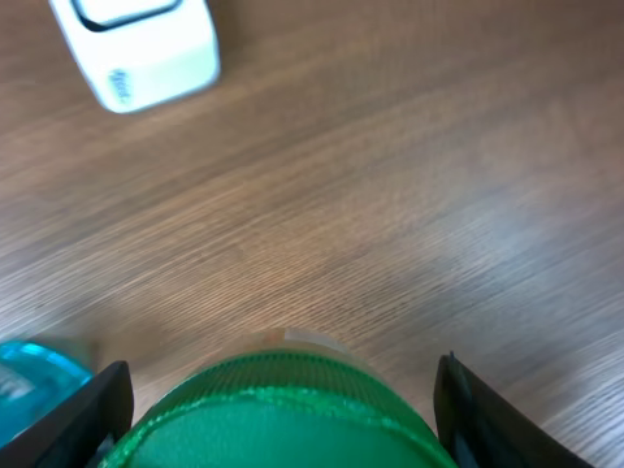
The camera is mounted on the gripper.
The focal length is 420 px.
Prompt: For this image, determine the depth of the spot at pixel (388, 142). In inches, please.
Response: About 13.6in from the camera.

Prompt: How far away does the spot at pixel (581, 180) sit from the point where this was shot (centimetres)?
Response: 37.1cm from the camera.

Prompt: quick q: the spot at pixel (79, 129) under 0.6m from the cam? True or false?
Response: true

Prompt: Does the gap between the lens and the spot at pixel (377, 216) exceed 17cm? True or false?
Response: true

